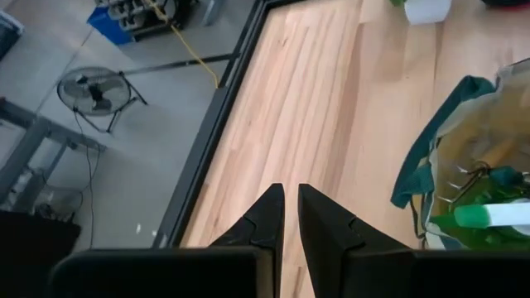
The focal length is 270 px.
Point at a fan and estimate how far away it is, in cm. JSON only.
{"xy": [94, 88], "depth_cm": 215.7}
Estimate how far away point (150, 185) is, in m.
1.86
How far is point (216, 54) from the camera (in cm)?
229.3
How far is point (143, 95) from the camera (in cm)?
245.9
